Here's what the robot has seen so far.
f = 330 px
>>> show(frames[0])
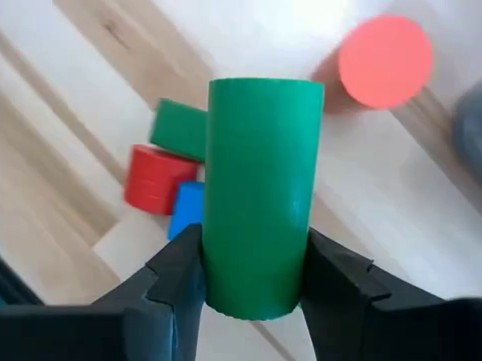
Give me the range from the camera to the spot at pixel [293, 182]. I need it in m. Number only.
0.083

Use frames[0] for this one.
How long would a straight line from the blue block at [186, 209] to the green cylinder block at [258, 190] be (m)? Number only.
0.087

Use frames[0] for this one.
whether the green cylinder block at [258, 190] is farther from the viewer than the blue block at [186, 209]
No

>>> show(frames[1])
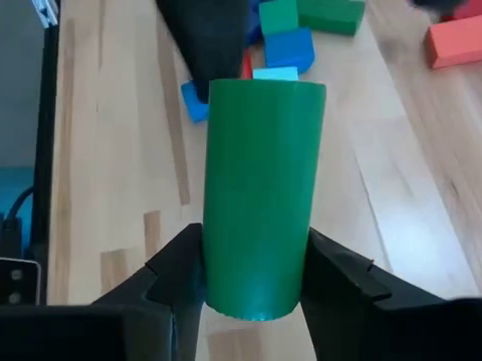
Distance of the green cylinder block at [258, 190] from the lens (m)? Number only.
0.082

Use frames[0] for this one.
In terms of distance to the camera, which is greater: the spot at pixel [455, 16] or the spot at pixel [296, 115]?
spot at pixel [455, 16]

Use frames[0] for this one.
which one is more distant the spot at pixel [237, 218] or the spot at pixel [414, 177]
spot at pixel [414, 177]

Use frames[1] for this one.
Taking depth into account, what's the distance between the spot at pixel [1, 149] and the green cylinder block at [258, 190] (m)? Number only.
1.756

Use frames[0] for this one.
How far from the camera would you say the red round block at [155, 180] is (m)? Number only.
0.165

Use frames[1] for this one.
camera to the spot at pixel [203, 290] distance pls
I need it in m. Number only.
0.094

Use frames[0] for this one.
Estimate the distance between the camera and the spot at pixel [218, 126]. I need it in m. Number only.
0.083

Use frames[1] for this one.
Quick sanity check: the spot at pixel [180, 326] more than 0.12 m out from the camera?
No

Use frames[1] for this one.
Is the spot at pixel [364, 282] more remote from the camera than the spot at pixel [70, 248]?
No

